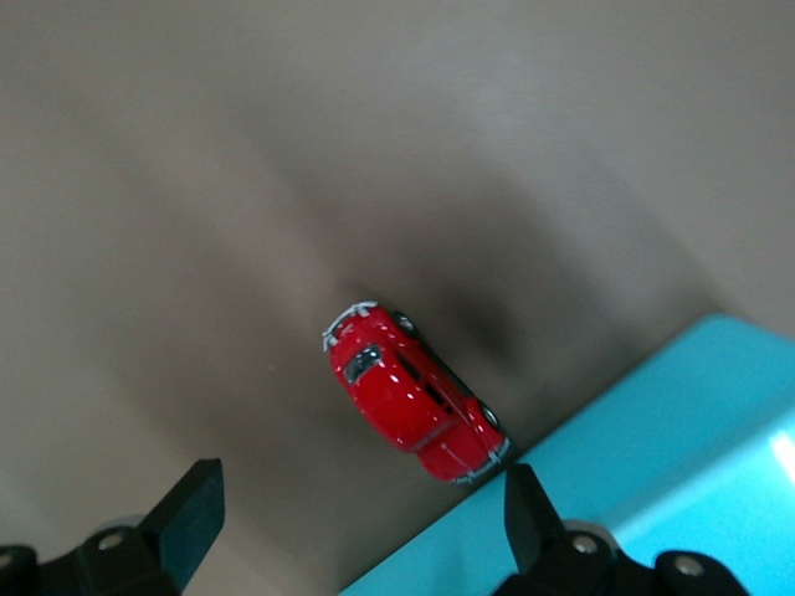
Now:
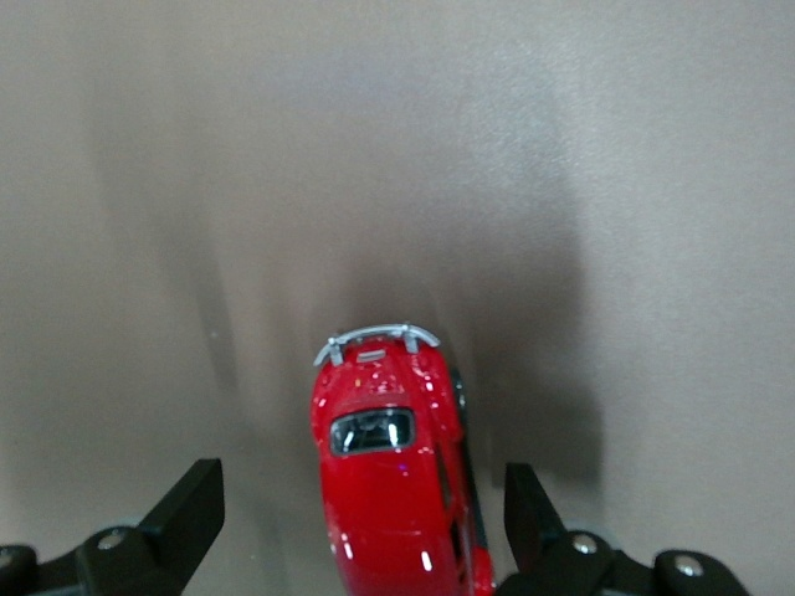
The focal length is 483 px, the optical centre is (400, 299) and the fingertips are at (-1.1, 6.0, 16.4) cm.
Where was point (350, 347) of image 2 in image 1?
[336, 330]
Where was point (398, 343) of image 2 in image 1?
[356, 315]
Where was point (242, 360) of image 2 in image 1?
[292, 375]
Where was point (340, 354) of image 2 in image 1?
[333, 337]
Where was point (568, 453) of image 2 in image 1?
[493, 330]
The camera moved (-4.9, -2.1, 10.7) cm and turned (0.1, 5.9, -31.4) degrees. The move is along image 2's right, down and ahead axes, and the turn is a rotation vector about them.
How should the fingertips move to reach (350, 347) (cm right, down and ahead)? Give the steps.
Match in image 1: (336, 330)
Lens distortion: small
Corrected for the turn = (336, 330) rotated by (-0.1, -5.9, 31.4) degrees = (280, 279)
Shift in x = 280 - 350 = -70 px
Pixels from centre = 280 - 400 = -120 px
Depth = (focal length * move right - pixels from centre * move ahead) / shift = (483 * (-4.9) - (-120) * 10.7) / (-70) = (-2366.7 - (-1284)) / (-70) = -1082.7 / (-70) = 15.5 cm
Right of the camera = (x - centre x) * depth / focal length = (350 - 400) * 15.5 / 483 = -1.6 cm
Down from the camera = (y - centre y) * depth / focal length = (347 - 299) * 15.5 / 483 = 1.5 cm
Offset = (right, down, depth) - fingertips = (-1.6, 1.5, 15.5) - (-1.1, 6.0, 16.4) = (-0.5, -4.5, -0.9) cm
Is that point where the fingertips would close? no
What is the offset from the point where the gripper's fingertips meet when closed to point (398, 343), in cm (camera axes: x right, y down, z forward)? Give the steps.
Match in image 1: (356, 315)
Lens distortion: small
Corrected for the turn = (356, 315) rotated by (-0.1, -5.9, 31.4) degrees = (306, 277)
Shift in x = 306 - 398 = -92 px
Pixels from centre = 306 - 400 = -94 px
Depth = (focal length * move right - pixels from centre * move ahead) / shift = (483 * (-4.9) - (-94) * 10.7) / (-92) = (-2366.7 - (-1005.8)) / (-92) = -1360.9 / (-92) = 14.8 cm
Right of the camera = (x - centre x) * depth / focal length = (398 - 400) * 14.8 / 483 = -0.1 cm
Down from the camera = (y - centre y) * depth / focal length = (343 - 299) * 14.8 / 483 = 1.3 cm
Offset = (right, down, depth) - fingertips = (-0.1, 1.3, 14.8) - (-1.1, 6.0, 16.4) = (1.0, -4.7, -1.6) cm
Is that point where the fingertips would close? no
